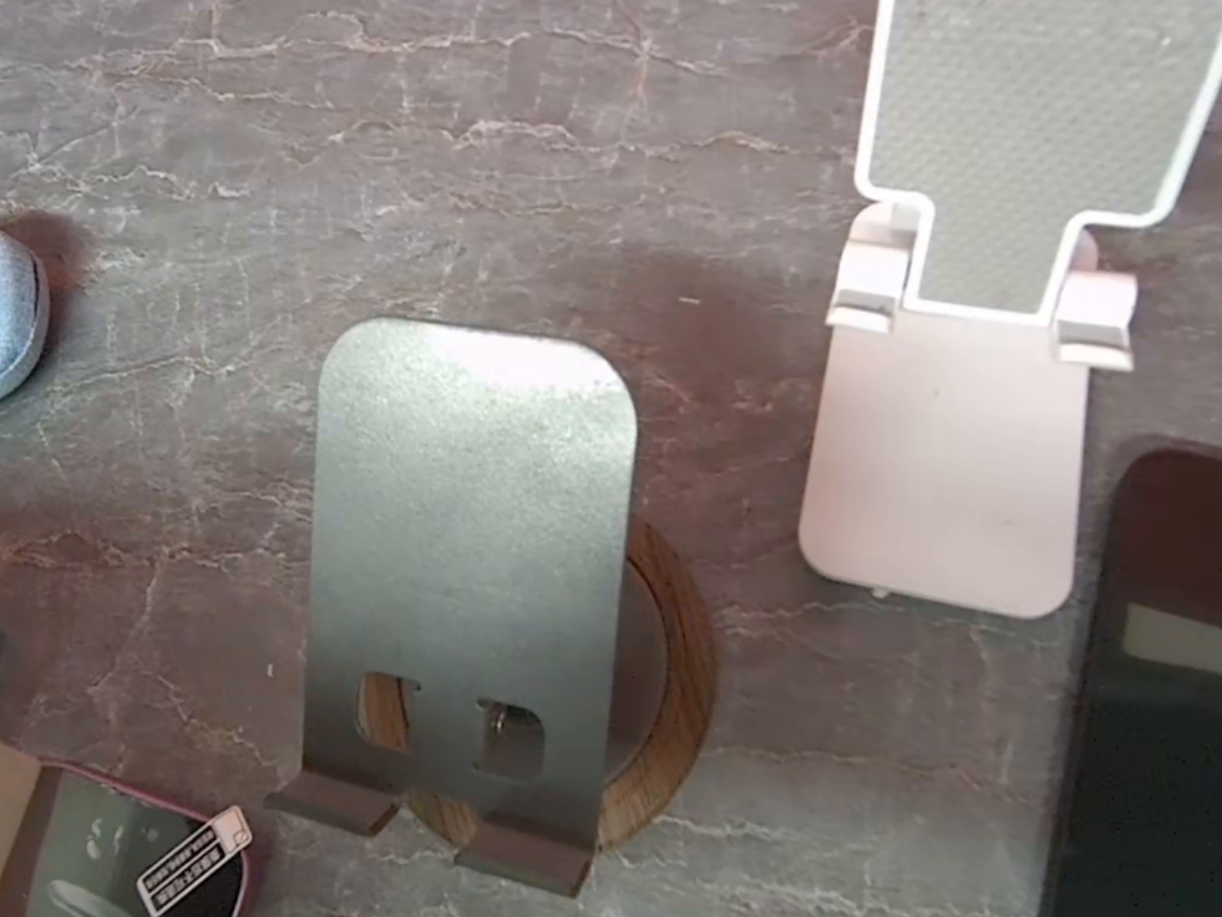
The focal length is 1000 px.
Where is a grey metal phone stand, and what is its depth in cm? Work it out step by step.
Pixel: (490, 696)
Edge pixels: (480, 868), (536, 336)
Size in pixels = √((536 - 480)² + (868 - 336)²) = 535 px
Physical size ≈ 9.9 cm
Depth = focal length × physical size / size in pixels = 1000 × 9.9 / 535 = 18.5 cm
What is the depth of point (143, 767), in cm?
28.1
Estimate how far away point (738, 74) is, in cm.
33.4
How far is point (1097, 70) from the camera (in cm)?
19.9
